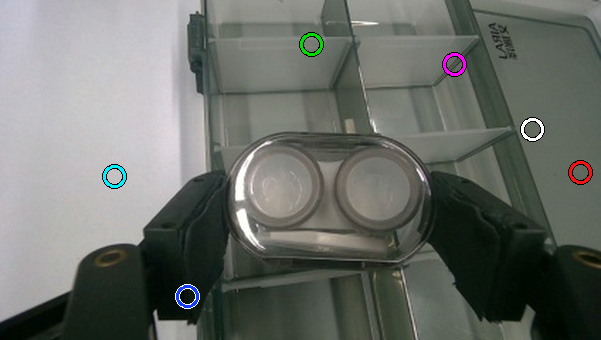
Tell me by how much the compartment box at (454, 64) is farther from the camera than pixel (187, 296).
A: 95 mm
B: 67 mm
A
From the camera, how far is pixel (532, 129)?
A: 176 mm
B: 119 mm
A
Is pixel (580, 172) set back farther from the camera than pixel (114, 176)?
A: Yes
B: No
A
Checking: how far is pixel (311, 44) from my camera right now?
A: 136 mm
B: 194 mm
A
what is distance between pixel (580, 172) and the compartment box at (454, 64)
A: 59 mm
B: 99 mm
B
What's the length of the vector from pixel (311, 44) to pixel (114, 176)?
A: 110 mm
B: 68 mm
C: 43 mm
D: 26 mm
A
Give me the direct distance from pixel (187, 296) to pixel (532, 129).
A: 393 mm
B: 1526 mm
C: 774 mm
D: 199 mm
D
